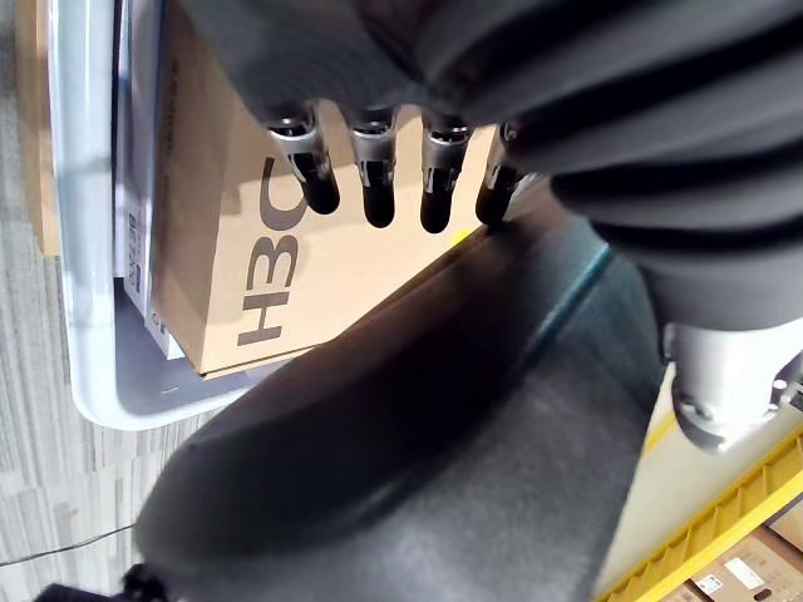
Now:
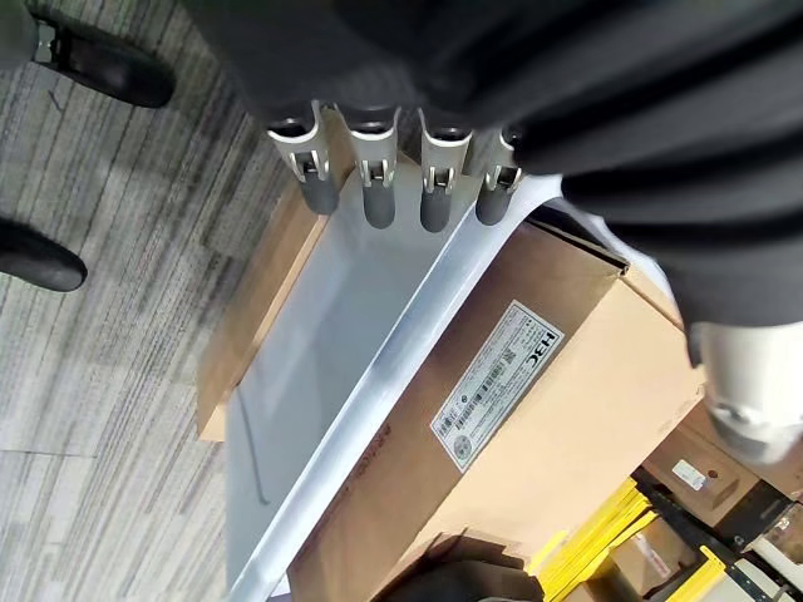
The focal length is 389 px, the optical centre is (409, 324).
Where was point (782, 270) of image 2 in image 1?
on the gripper
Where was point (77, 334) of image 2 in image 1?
out of view
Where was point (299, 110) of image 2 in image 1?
on the gripper
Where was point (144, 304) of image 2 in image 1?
out of view
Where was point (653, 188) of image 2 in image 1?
on the gripper
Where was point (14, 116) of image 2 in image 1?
out of view
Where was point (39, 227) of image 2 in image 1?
out of view
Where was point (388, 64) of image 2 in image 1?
on the gripper
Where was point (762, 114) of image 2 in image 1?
on the gripper
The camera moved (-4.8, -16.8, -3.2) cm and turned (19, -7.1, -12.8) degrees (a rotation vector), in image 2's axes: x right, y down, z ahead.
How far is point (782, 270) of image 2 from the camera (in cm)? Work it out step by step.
Match in image 1: it moves with the camera, so can't triangulate
Depth ≈ 6.4 cm
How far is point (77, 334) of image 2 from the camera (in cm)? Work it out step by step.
Match in image 1: out of view, so can't triangulate
Depth ≈ 57.8 cm
